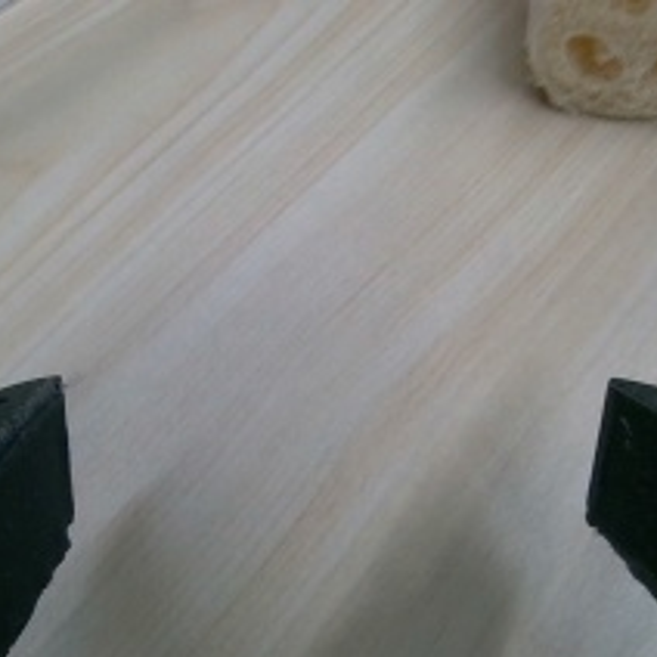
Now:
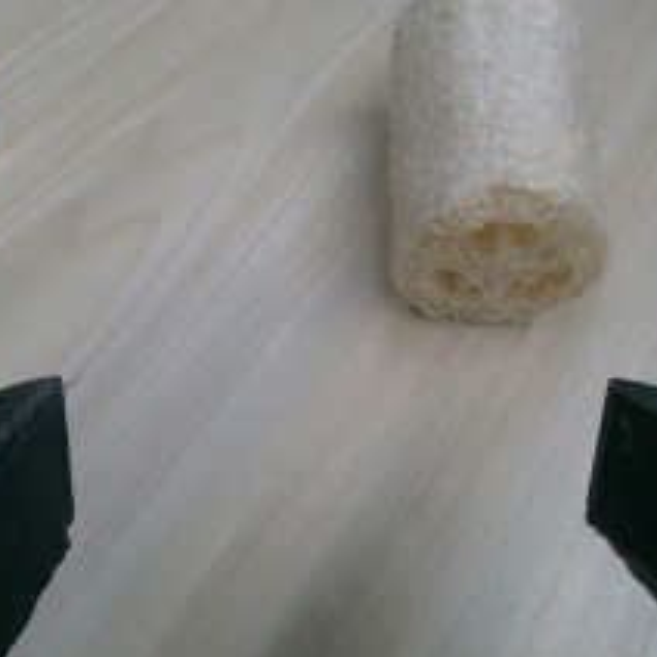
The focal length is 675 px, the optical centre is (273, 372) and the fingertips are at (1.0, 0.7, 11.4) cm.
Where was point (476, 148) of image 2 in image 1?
out of view
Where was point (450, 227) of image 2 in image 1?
out of view
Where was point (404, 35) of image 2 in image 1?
out of view
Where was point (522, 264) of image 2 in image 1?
out of view
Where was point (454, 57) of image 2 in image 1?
out of view
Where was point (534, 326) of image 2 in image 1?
out of view
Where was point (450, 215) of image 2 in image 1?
out of view
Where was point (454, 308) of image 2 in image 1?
[585, 92]
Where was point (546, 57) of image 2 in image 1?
out of view
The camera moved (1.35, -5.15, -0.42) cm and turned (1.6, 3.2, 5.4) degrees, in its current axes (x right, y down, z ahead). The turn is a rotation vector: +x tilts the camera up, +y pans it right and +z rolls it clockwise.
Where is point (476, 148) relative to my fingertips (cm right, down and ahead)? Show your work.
In image 1: out of view, so can't triangulate
Depth ≈ 14.0 cm
Right of the camera = (x − centre x) × depth / focal length = (476 − 273) × 14.0 / 675 = 4.2 cm
Down from the camera = (y − centre y) × depth / focal length = (148 − 372) × 14.0 / 675 = -4.6 cm
From the fingertips = (right, down, depth) − fingertips = (4.2, -4.6, 14.0) − (1.0, 0.7, 11.4) = (3.2, -5.3, 2.6) cm
If I closed now, would that point be between the fingertips? no
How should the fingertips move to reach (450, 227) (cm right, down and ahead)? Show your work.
In image 1: out of view, so can't triangulate
Depth ≈ 14.1 cm
Right of the camera = (x − centre x) × depth / focal length = (450 − 273) × 14.1 / 675 = 3.7 cm
Down from the camera = (y − centre y) × depth / focal length = (227 − 372) × 14.1 / 675 = -3.0 cm
From the fingertips = (right, down, depth) − fingertips = (3.7, -3.0, 14.1) − (1.0, 0.7, 11.4) = (2.7, -3.7, 2.7) cm
If I closed now, would that point be between the fingertips? no
